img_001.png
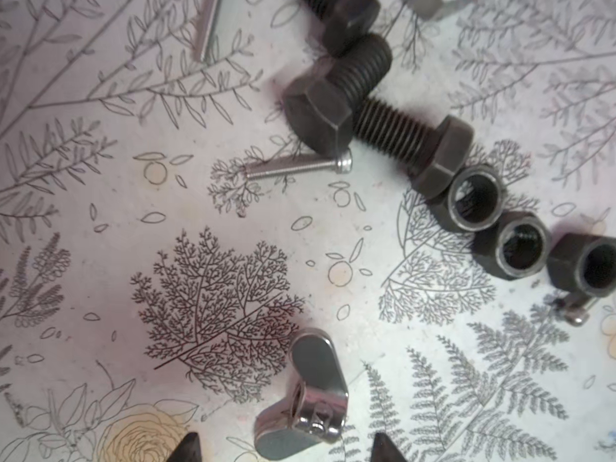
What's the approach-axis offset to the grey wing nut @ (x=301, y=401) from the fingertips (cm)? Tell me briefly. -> Around 2.1 centimeters forward.
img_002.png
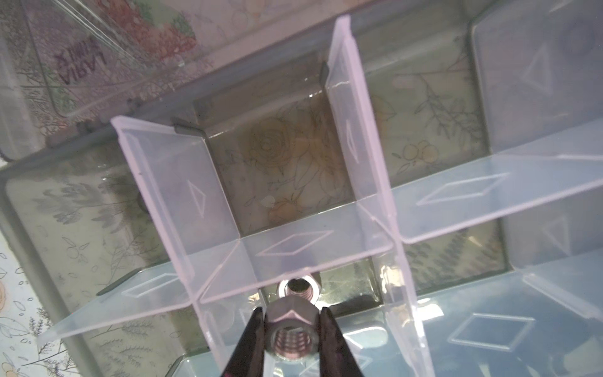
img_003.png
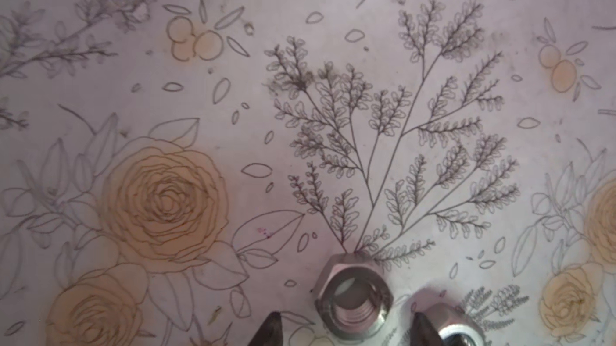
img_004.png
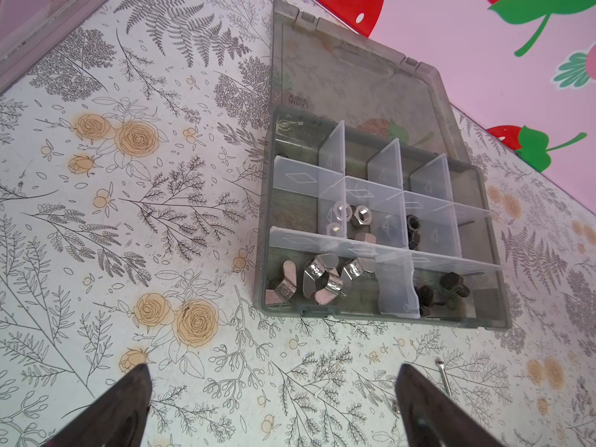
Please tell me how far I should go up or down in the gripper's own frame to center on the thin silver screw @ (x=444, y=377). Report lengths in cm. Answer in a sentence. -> The thin silver screw @ (x=444, y=377) is 18.5 centimeters down.
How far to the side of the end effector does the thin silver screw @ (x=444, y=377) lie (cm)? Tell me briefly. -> Close to 19.5 centimeters to the right.
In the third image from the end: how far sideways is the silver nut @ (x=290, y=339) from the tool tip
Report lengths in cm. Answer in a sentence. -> It's 0.2 centimeters to the left.
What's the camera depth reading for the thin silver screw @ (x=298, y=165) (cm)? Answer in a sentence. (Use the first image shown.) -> I'd estimate 11.1 centimeters.
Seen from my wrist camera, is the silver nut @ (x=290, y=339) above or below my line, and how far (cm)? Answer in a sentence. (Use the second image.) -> Jog 0.1 centimeters down.
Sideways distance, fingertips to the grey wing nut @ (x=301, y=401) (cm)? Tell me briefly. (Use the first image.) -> 0.3 centimeters to the right, more or less.
